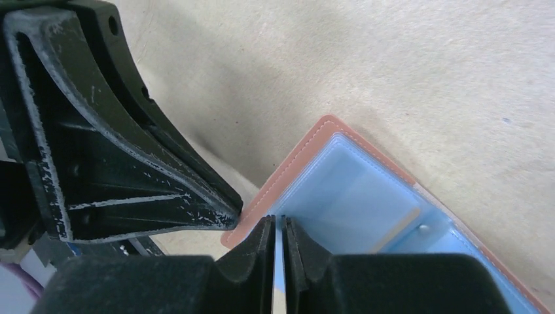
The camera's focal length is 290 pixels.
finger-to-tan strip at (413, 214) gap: 6.8cm
